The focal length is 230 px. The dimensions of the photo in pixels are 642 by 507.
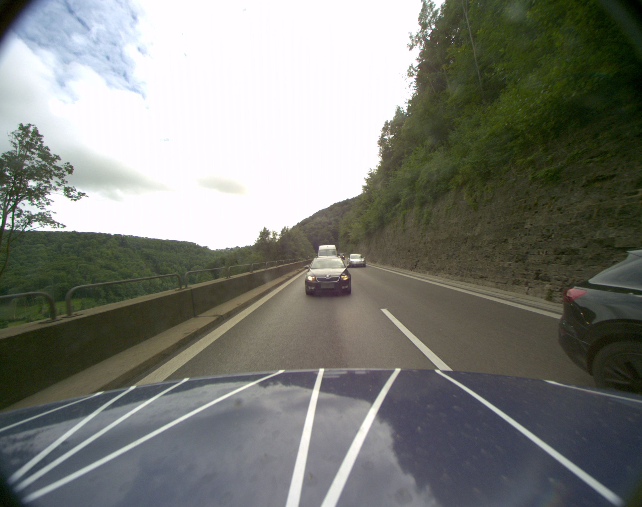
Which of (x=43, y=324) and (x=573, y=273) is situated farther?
(x=573, y=273)

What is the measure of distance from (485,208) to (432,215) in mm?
5085

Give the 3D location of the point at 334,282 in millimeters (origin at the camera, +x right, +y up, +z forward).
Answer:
(520, -1086, 9418)

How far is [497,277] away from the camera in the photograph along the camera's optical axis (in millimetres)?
3468

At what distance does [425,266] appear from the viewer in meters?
14.2

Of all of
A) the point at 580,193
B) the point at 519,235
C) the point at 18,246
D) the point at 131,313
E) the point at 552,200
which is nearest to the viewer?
the point at 131,313

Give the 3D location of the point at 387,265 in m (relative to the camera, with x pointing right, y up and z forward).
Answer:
(6.72, -0.99, 23.42)

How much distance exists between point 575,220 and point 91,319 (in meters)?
10.7

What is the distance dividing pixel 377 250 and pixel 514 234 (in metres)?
21.9

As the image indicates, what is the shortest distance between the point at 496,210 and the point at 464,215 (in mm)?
2078

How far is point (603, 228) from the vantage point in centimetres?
523

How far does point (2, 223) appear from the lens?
54.2 feet

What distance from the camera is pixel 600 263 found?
229cm

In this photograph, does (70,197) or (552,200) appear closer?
(552,200)

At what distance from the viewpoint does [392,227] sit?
80.4 feet

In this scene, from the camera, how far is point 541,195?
7.01 metres

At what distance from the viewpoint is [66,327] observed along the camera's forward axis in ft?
10.2

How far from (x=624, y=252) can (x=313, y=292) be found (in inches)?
302

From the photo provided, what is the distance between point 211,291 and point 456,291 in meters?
8.82

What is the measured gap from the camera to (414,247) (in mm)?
16680

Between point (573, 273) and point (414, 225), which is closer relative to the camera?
point (573, 273)

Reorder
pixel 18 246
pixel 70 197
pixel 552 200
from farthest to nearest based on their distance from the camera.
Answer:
pixel 70 197 > pixel 18 246 > pixel 552 200

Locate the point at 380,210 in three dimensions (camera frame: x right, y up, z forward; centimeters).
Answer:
(699, 548, 2731)
